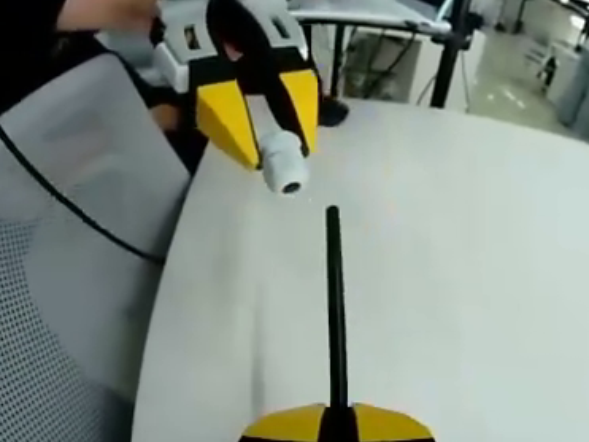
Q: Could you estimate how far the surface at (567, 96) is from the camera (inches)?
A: 100.0
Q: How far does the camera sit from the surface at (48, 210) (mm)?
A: 184
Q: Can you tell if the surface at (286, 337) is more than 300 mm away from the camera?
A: No.
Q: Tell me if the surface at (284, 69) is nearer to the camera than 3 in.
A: No.
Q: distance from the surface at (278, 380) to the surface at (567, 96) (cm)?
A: 402.0
